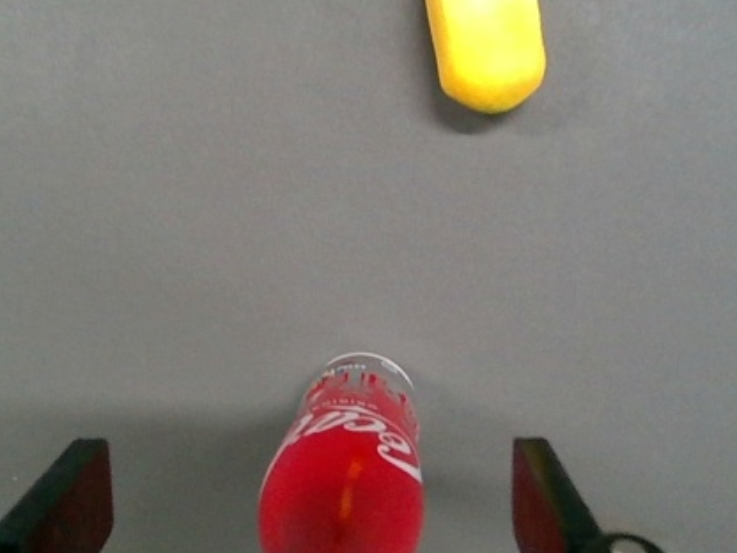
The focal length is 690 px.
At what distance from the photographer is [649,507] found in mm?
331

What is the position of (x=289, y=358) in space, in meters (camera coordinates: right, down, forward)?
(-0.038, 0.038, 0.327)

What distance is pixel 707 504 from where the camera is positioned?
330 millimetres

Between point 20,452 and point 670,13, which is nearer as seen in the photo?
point 670,13

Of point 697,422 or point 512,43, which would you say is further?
point 697,422

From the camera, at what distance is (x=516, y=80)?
27.3 cm

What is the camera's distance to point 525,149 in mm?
312

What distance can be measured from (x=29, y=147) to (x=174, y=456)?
6.46 inches

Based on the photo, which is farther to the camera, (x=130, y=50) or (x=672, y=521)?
(x=672, y=521)

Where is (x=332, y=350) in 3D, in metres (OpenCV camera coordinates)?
(-0.017, 0.034, 0.326)

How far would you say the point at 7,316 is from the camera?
32.8 cm

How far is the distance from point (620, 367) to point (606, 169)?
0.09m

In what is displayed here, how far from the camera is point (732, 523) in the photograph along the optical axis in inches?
13.03

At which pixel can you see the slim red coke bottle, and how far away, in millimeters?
(342,500), 191 millimeters

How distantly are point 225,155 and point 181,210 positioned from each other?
1.32 inches

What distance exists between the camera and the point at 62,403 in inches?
13.08

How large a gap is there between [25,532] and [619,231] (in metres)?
0.27

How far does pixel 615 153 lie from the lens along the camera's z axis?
1.023 ft
